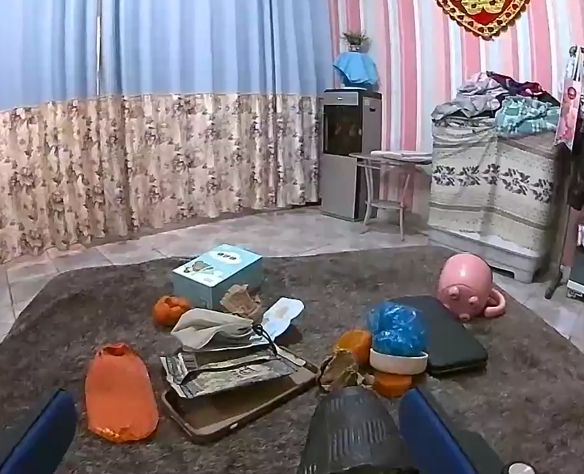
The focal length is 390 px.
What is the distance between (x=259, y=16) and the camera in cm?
270.2

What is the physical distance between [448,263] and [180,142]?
2.375m

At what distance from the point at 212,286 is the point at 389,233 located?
8.058 ft

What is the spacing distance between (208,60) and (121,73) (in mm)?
649

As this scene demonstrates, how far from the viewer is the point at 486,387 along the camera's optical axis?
0.356 metres

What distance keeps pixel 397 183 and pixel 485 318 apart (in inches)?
102.13

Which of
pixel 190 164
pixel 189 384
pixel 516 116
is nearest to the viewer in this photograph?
pixel 189 384

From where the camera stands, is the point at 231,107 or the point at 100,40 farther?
the point at 231,107

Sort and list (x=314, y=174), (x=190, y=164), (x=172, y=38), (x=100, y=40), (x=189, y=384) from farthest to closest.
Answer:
(x=314, y=174)
(x=190, y=164)
(x=172, y=38)
(x=100, y=40)
(x=189, y=384)

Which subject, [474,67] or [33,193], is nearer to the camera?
[33,193]

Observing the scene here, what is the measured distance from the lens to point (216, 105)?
268.6cm

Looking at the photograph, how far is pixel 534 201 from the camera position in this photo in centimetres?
186.6

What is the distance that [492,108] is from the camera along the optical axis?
1.959m

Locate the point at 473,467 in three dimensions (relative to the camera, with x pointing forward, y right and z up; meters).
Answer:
(0.071, 0.044, -0.050)

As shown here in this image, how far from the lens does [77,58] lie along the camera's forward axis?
1956mm

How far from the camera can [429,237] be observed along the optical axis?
243.5cm

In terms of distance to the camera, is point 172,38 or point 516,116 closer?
point 516,116

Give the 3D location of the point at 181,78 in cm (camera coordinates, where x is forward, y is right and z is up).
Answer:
(246.2, -71.2, 110.2)

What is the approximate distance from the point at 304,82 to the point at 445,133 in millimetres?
1350

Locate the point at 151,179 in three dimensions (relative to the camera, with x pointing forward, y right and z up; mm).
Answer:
(2508, -927, 402)

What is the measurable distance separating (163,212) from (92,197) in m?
0.533

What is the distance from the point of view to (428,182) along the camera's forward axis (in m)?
2.728

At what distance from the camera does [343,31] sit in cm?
311.2
